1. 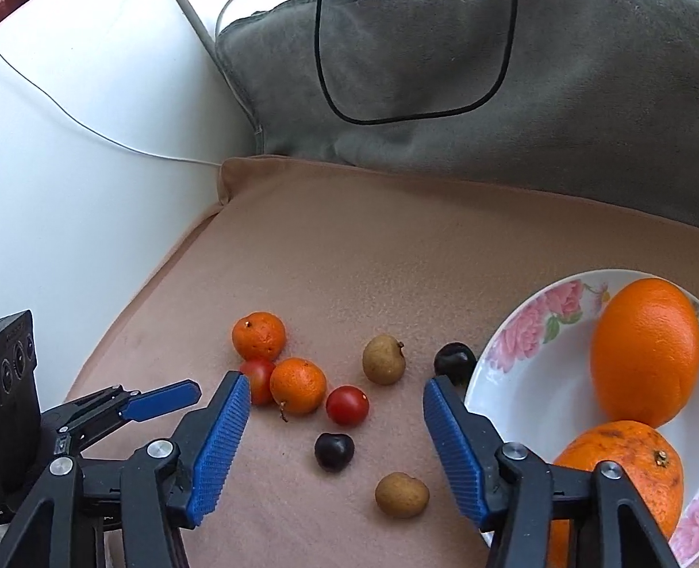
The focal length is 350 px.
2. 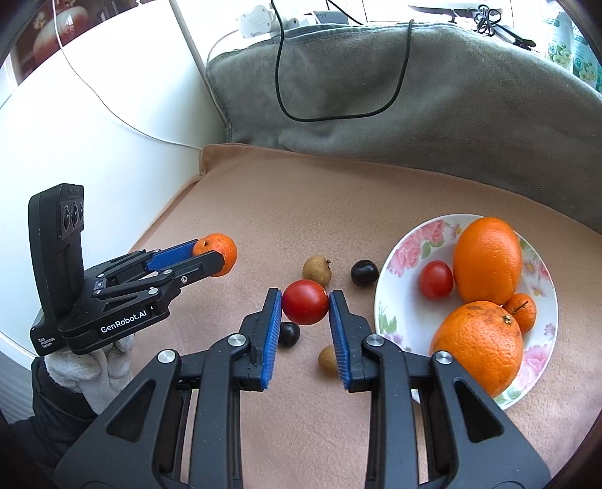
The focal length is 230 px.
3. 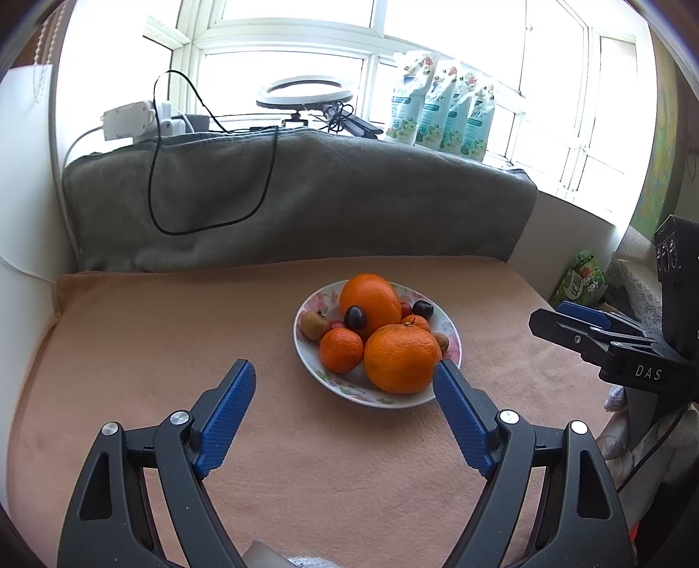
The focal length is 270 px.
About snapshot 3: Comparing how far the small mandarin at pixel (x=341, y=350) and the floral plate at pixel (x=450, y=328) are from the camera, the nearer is the small mandarin.
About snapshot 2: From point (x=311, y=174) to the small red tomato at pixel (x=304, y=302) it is 24 centimetres.
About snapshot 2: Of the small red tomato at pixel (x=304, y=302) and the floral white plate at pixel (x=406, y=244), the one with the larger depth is the floral white plate.
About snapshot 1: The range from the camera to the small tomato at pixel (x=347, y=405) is 20 centimetres.
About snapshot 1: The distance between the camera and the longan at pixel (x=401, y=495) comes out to 15 centimetres.
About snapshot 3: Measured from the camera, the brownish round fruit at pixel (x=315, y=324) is 25 centimetres away.
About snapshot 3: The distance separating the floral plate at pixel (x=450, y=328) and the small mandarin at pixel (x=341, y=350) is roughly 14 centimetres.
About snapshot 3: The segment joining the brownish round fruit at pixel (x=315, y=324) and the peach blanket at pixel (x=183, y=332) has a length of 16 centimetres.
